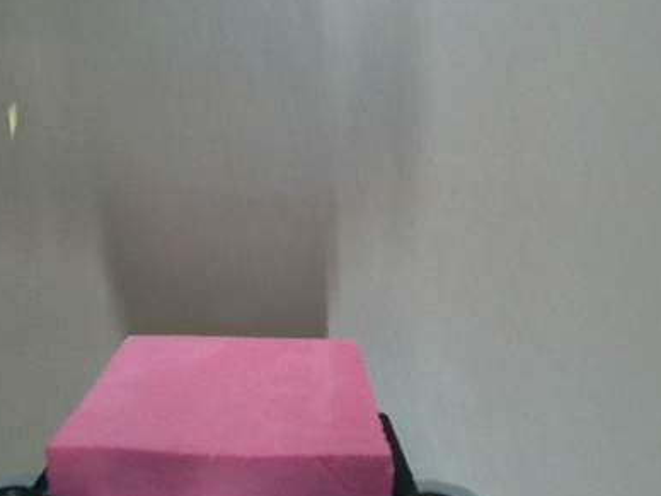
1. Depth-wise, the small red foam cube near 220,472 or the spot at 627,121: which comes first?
The small red foam cube near 220,472
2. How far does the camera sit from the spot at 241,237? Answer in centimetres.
About 20.5 cm
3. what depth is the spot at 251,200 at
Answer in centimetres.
About 20.3 cm
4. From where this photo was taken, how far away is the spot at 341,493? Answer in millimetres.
About 116 mm
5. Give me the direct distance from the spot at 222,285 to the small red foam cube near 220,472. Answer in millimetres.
About 98 mm
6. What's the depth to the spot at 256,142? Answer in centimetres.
About 19.9 cm
